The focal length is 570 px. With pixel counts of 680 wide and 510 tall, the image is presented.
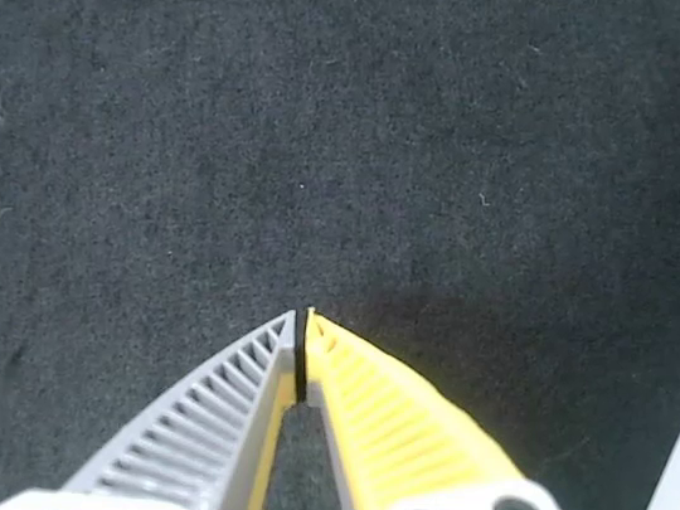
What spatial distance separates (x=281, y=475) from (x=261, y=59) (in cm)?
10.7

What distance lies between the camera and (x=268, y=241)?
14.7cm

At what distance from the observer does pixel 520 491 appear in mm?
74

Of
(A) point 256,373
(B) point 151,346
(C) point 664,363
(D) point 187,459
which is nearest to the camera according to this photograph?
(D) point 187,459

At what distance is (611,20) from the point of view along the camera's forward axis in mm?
140

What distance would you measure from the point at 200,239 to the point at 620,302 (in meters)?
0.103

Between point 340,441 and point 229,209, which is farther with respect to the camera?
point 229,209

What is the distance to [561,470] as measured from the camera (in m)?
0.129

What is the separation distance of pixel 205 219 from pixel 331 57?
5.4 centimetres

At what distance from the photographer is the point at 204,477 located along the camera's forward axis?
82 millimetres

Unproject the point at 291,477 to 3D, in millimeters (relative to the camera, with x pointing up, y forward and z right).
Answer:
(-53, 138, -12)

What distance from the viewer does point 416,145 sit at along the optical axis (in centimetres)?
14.4

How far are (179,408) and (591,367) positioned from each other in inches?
3.55

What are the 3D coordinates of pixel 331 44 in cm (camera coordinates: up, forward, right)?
(5.6, 15.1, -0.2)

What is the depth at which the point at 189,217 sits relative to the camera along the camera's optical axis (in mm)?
152

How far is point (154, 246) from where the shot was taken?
152mm

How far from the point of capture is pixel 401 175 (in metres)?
0.144

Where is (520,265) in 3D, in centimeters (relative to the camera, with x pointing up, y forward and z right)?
(-0.2, 13.6, 4.3)

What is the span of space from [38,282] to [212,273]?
0.050 meters

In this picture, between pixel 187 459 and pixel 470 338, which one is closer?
pixel 187 459

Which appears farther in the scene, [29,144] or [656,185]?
[29,144]

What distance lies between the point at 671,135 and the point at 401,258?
2.70 inches

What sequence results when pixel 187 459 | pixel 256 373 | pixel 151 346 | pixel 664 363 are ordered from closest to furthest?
pixel 187 459
pixel 256 373
pixel 664 363
pixel 151 346
